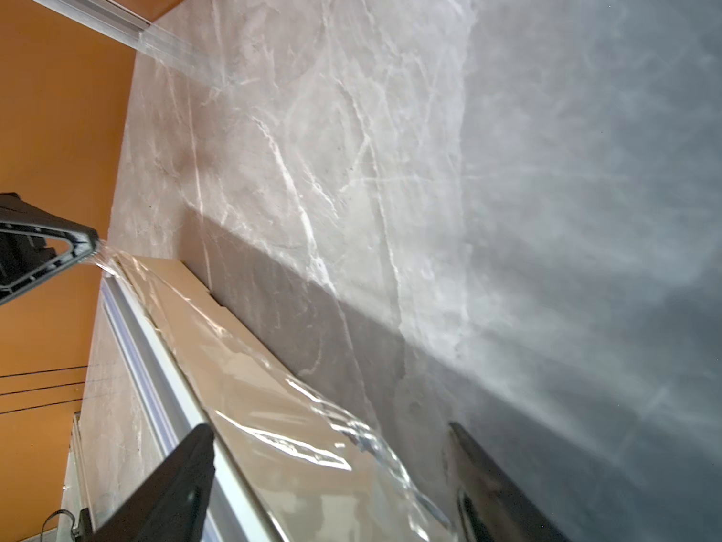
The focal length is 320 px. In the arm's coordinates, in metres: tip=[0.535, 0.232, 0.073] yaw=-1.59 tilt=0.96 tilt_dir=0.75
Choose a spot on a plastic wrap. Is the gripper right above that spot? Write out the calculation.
Plastic wrap: at (324, 474)
Spot straight below the gripper: (423, 405)
Gap right in the picture: about -0.034 m
Gap up in the picture: about -0.028 m
Picture right, in the arm's axes = (cos(yaw), sin(yaw)) = (cos(-1.59), sin(-1.59)) = (-0.019, -1.000)
Picture up, in the arm's axes = (-sin(yaw), cos(yaw)) = (1.000, -0.019)
Move = gap right * picture right + gap up * picture up = -0.034 * (-0.019, -1.000) + (-0.028) * (1.000, -0.019) = (-0.027, 0.035) m
Target = tip + move = (0.535, 0.232) + (-0.027, 0.035) = (0.508, 0.267) m
Distance to move = sqrt((-0.027)^2 + 0.035^2) = 0.044 m
Lined up (within 0.02 m)? 0.044 >= 0.02, so no
